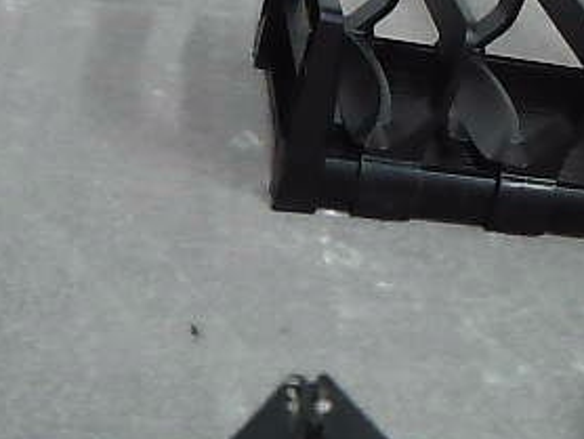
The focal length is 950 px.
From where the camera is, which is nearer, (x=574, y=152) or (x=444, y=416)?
(x=444, y=416)

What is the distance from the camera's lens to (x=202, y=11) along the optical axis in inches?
18.23

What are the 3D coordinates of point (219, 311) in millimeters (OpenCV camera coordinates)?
(-23, 29, 302)

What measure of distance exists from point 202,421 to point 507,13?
0.261m

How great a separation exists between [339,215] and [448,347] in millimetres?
71

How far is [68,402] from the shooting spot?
0.261 metres

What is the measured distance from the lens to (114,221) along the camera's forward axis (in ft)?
1.065

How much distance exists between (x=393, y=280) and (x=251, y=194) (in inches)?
2.47

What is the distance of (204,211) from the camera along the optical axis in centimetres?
34.1

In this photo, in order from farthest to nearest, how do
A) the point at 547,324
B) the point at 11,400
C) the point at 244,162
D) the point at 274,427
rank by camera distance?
the point at 244,162
the point at 547,324
the point at 11,400
the point at 274,427

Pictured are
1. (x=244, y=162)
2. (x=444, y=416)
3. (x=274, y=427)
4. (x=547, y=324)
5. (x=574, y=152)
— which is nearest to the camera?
(x=274, y=427)

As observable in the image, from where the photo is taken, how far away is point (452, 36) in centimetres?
37.4

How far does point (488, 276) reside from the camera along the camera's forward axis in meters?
0.350

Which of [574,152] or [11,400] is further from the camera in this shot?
[574,152]

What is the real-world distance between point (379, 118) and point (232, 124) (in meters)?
0.064

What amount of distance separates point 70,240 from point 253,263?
6.1 cm

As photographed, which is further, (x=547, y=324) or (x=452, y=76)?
(x=452, y=76)

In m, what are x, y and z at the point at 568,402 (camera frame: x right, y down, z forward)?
(0.089, 0.059, 0.306)

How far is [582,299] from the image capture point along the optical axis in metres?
0.351

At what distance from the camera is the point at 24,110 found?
0.364 meters

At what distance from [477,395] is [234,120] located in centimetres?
15.7

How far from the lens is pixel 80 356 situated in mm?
275

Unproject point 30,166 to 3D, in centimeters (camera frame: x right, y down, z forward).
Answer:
(-9.2, -1.9, 33.8)
